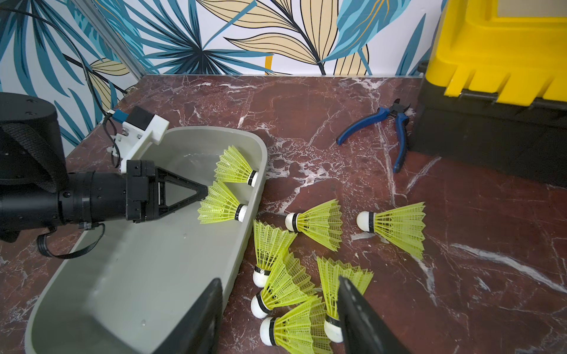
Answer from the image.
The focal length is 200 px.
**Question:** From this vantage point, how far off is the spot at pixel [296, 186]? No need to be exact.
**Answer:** The spot at pixel [296, 186] sits about 35 cm away.

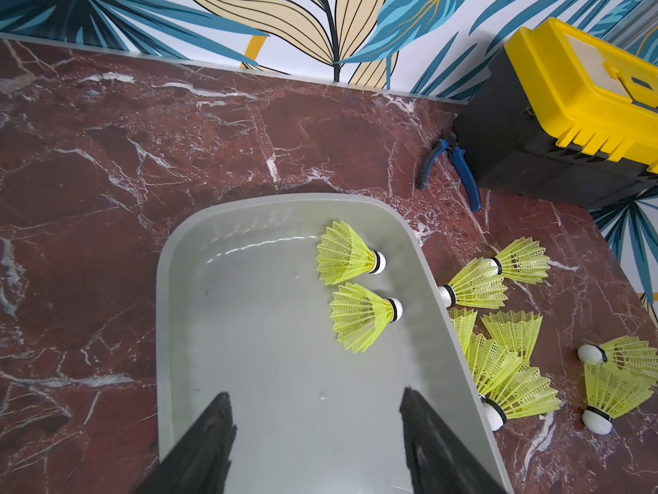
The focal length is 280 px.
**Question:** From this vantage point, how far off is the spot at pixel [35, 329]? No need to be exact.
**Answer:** The spot at pixel [35, 329] sits about 22 cm away.

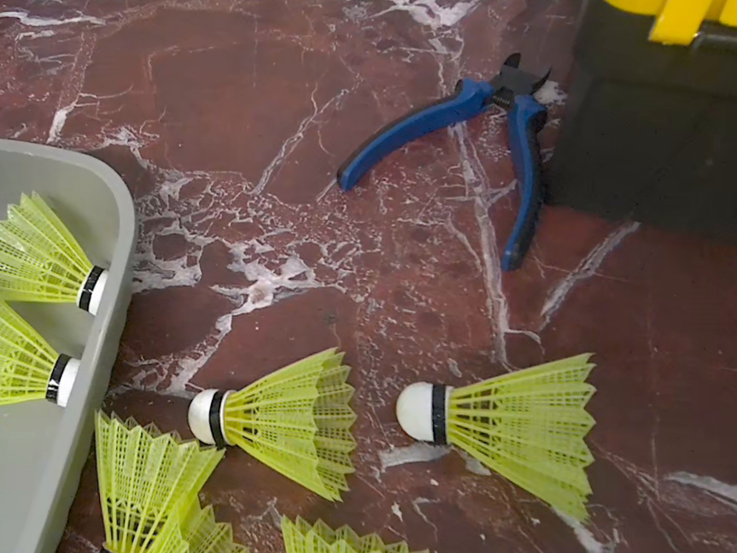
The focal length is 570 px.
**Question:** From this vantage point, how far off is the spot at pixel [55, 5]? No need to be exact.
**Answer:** The spot at pixel [55, 5] sits about 48 cm away.

